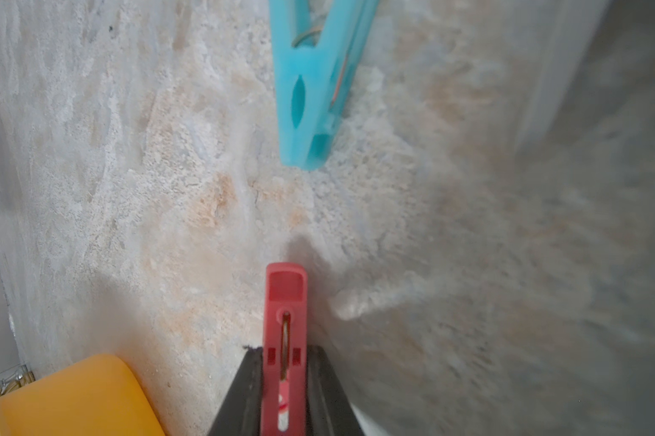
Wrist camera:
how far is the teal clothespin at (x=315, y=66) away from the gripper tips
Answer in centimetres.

Distance is 8.4 cm.

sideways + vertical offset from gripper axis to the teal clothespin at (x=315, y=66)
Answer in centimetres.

It's 0.6 cm to the right and 8.3 cm up.

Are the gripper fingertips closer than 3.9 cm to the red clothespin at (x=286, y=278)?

yes

